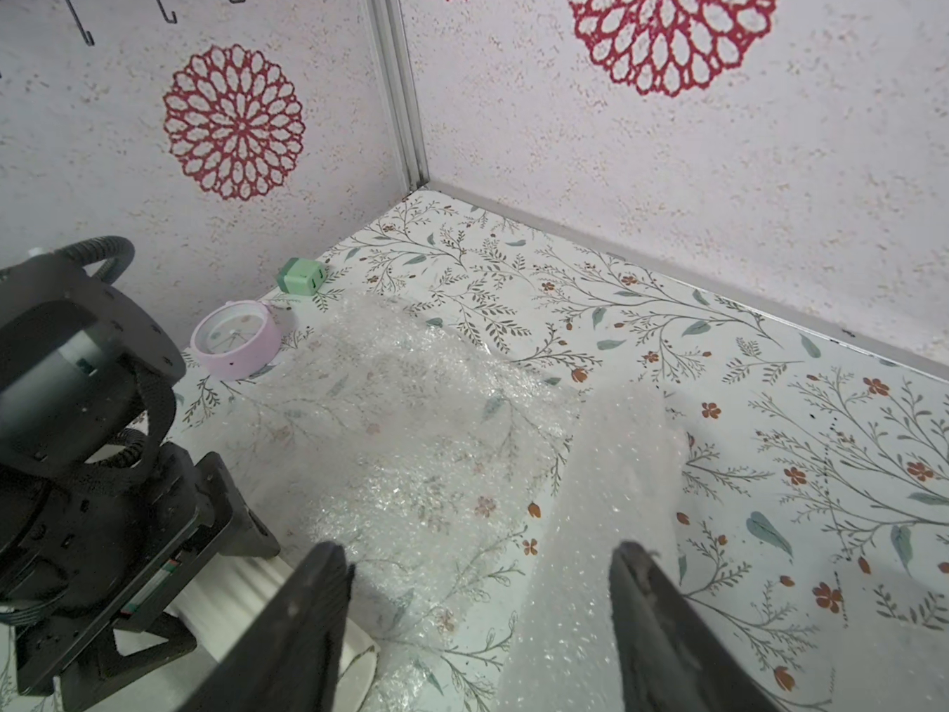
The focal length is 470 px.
Input: Find: distance between gripper tips and the bubble wrap at pixel (392, 444).
(a) 230 mm
(b) 533 mm
(c) 350 mm
Output: c
